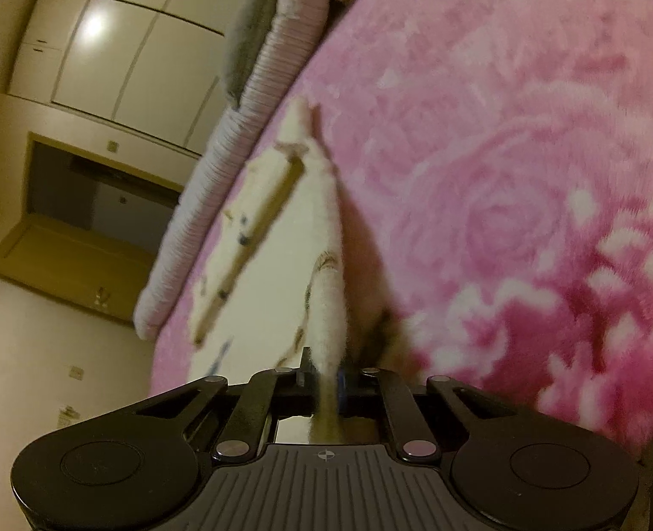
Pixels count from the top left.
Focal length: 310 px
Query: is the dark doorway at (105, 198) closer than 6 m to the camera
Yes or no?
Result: Yes.
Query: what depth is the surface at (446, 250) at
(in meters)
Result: 0.178 m.
